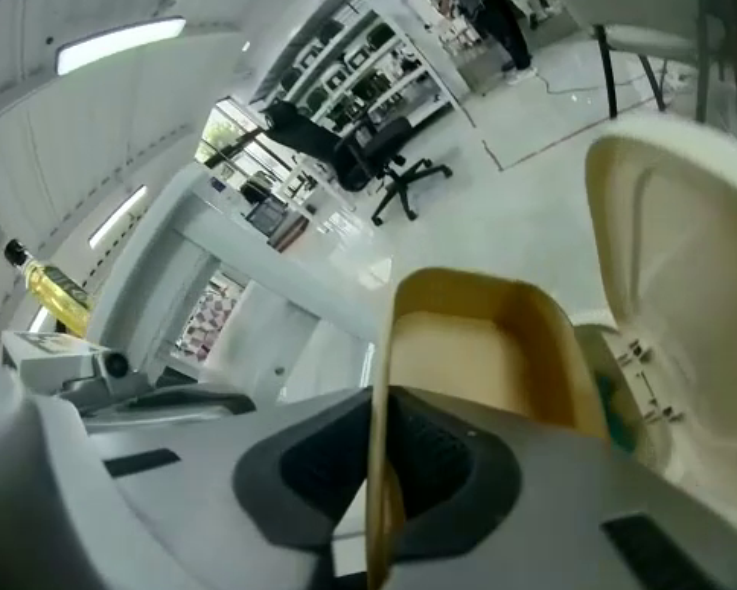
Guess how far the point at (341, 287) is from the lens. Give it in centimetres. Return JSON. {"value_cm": 159.9}
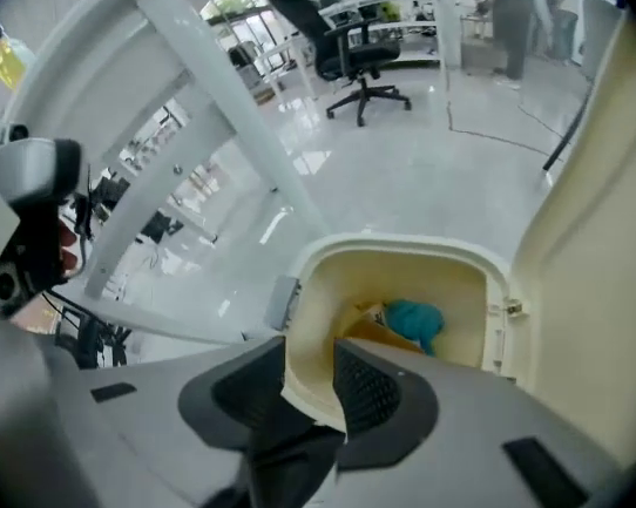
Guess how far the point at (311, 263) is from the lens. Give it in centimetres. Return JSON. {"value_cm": 22.5}
